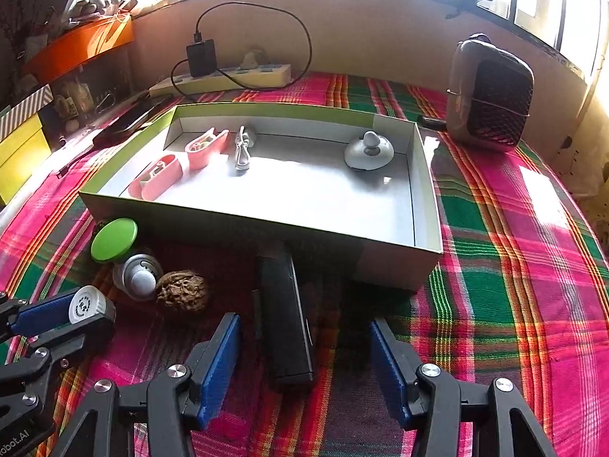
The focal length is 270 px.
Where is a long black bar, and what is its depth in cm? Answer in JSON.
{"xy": [285, 321], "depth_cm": 10.0}
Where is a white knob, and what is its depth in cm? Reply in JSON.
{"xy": [368, 151], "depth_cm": 18.9}
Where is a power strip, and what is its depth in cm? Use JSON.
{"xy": [221, 78], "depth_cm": 34.9}
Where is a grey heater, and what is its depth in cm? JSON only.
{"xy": [492, 97], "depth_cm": 19.4}
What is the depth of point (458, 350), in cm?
11.4
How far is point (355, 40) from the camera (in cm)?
36.5
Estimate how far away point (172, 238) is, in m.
0.15
